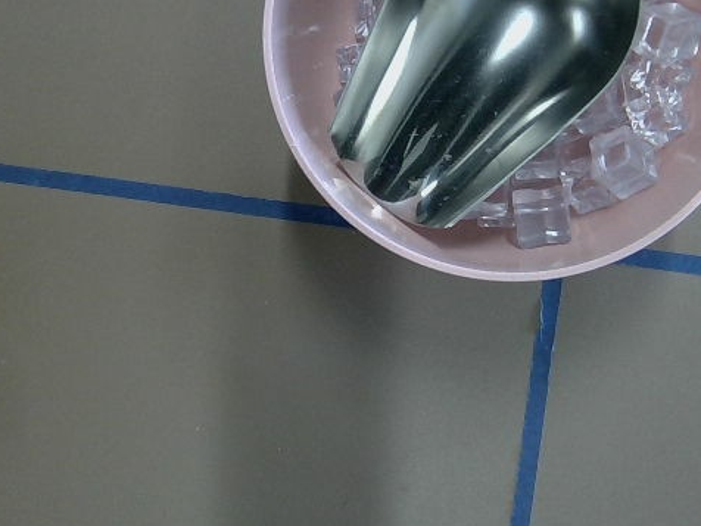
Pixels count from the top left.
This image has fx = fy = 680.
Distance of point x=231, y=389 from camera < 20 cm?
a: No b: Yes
a: No
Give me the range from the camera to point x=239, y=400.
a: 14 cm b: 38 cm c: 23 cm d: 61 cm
b: 38 cm
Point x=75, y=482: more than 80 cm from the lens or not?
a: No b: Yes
a: No
